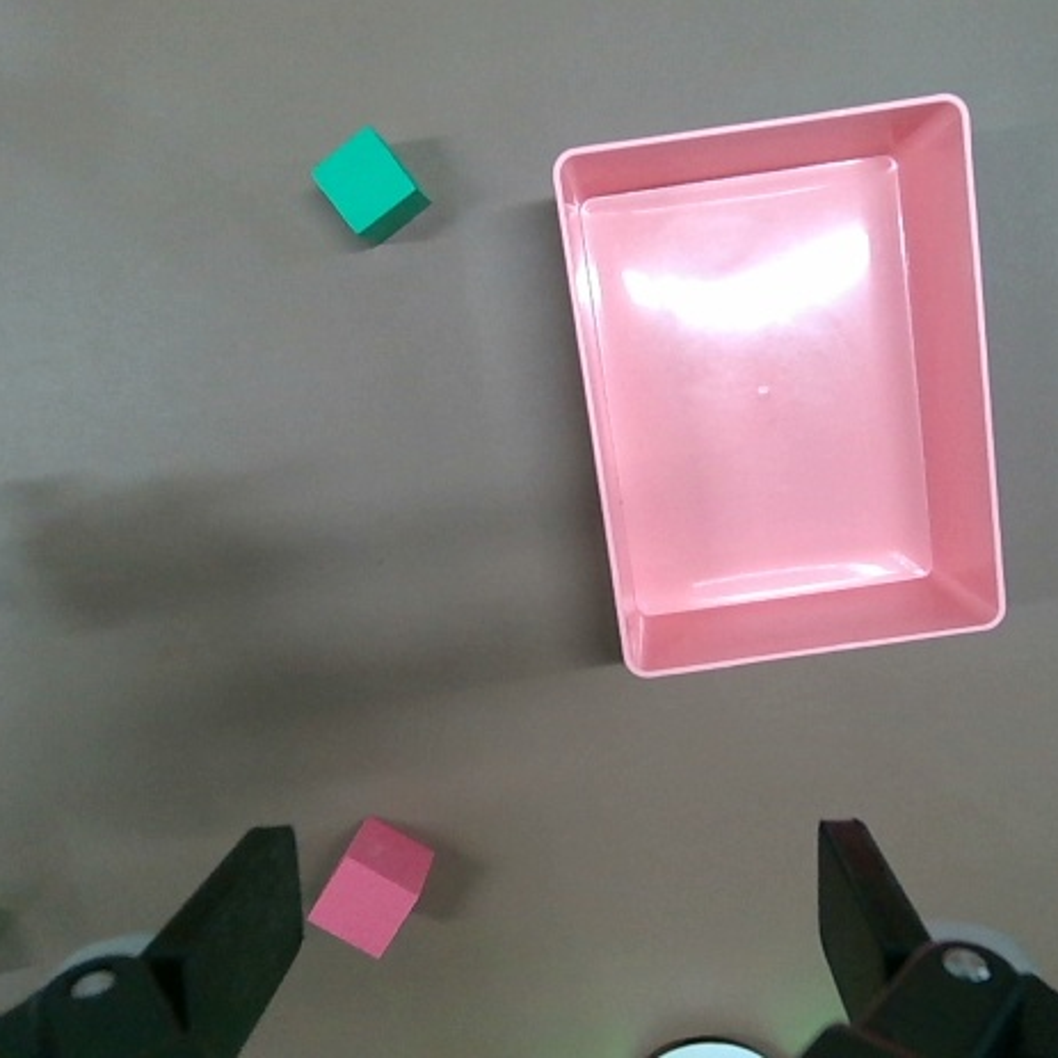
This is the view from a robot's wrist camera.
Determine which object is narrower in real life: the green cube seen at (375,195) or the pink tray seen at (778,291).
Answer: green cube
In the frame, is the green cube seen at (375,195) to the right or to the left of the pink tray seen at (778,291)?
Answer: left
